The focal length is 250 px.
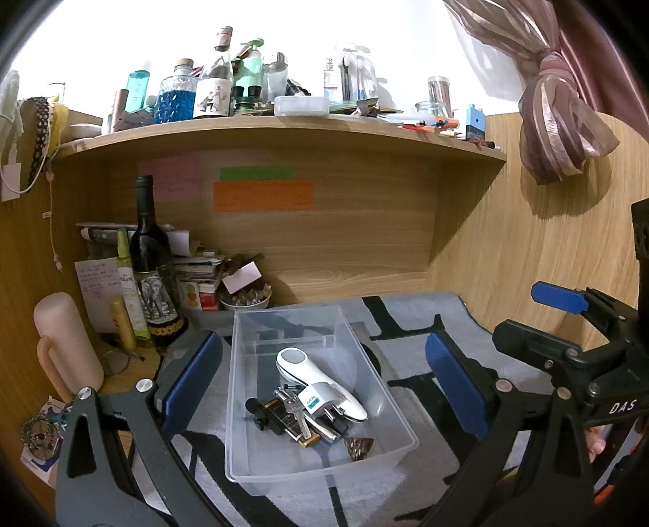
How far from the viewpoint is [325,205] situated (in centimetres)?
52.1

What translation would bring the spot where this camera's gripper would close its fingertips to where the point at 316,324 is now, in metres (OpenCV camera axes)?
(-0.013, 0.063, 0.257)

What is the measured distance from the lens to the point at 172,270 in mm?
327

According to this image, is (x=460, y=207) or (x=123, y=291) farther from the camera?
(x=460, y=207)

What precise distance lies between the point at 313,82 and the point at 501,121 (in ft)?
1.272

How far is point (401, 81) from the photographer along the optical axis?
47.2cm

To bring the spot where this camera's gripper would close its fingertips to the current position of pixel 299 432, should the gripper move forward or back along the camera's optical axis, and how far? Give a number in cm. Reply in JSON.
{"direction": "forward", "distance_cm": 9.7}

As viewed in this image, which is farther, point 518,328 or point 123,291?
point 123,291

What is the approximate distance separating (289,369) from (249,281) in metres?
0.208

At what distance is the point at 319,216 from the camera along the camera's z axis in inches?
20.69

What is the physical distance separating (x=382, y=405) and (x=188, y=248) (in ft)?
1.203

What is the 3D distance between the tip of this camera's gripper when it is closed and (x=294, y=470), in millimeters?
193

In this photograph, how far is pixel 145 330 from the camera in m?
0.341

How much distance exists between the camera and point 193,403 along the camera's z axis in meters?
0.074

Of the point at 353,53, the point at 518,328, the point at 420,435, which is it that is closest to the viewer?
the point at 518,328

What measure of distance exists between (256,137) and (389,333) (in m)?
0.403

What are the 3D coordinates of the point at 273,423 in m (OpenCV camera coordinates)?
(-0.058, 0.182, 0.237)

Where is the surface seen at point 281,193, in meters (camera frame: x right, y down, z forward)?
(-0.088, -0.140, 0.492)

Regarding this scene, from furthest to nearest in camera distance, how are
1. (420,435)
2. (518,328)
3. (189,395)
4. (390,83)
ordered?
1. (390,83)
2. (420,435)
3. (518,328)
4. (189,395)

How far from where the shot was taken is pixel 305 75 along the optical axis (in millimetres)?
423

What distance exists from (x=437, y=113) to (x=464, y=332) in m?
0.444

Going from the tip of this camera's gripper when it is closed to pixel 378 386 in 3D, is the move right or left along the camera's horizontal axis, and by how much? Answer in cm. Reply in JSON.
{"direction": "right", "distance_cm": 5.7}

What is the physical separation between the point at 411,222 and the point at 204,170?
1.583ft

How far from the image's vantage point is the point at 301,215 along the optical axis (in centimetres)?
51.7

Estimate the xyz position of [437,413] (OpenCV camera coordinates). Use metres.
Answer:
(0.147, 0.197, 0.259)

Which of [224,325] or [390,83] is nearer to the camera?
[224,325]

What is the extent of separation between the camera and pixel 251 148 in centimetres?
44.5
